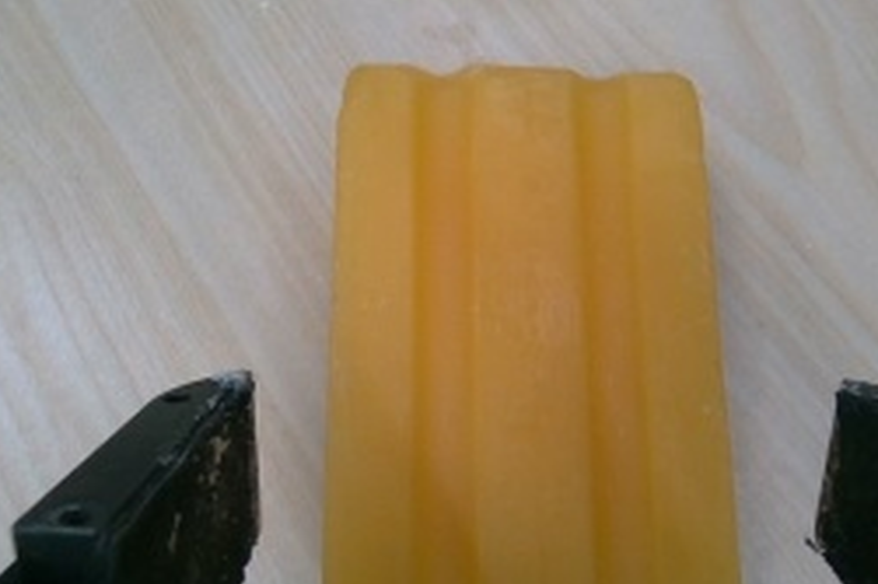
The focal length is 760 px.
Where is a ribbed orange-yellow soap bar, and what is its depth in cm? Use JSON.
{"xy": [529, 473], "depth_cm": 12.9}
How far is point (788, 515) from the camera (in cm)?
16.2
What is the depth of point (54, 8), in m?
0.176
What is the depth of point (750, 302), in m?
0.170
